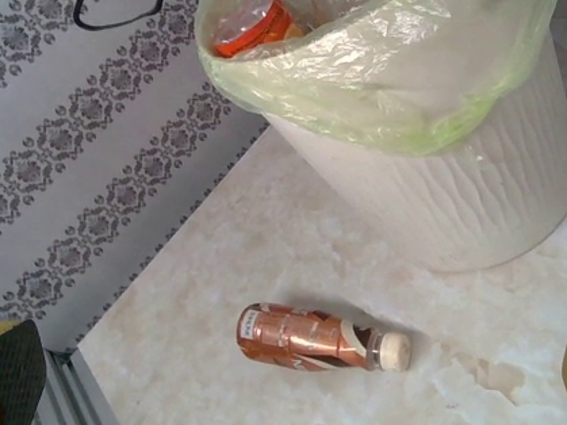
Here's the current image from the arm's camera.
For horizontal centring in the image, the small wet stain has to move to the left.
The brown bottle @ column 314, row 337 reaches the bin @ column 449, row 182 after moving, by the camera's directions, 10.0 cm right, 14.7 cm up and 8.2 cm back.
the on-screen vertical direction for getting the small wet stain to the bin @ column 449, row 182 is up
